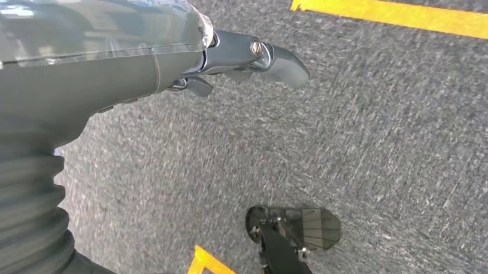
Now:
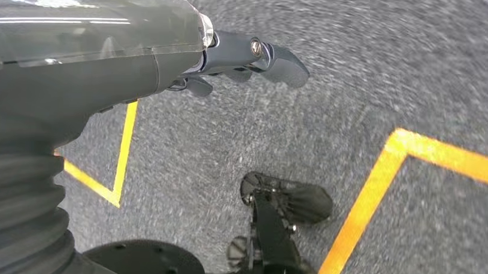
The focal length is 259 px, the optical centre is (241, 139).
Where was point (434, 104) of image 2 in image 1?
[426, 112]
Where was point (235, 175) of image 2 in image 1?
[241, 208]
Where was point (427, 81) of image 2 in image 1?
[415, 91]
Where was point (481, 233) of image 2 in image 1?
out of view
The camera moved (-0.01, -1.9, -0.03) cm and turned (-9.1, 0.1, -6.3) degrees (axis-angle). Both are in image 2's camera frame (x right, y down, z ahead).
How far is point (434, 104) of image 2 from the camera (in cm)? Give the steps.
Same point in image 1: (426, 112)
Lens distortion: small
With the camera's turn undone = (426, 112) rotated by (9.1, -0.1, 6.3) degrees = (434, 91)
Shift in y = 91 - 104 = -13 px
Pixels from centre = 91 - 139 = -48 px
Depth = (focal length · move down - pixels from centre · move ahead) / shift = (259 · (-1.9) - (-48) · (-0.03)) / (-13) = (-492.1 - 1.44) / (-13) = -493.54 / (-13) = 38.0 cm
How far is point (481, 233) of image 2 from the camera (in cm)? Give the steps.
Same point in image 1: out of view, so can't triangulate
Estimated depth ≈ 34.3 cm
